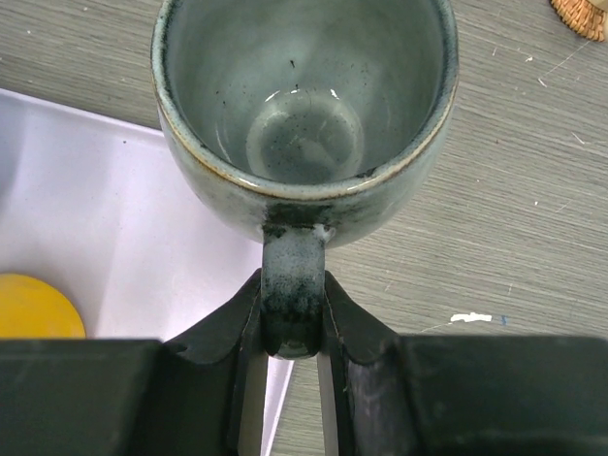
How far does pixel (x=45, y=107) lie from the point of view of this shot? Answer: 20.4 cm
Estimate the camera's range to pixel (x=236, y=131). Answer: 15.0 cm
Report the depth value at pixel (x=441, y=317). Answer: 26.4 cm
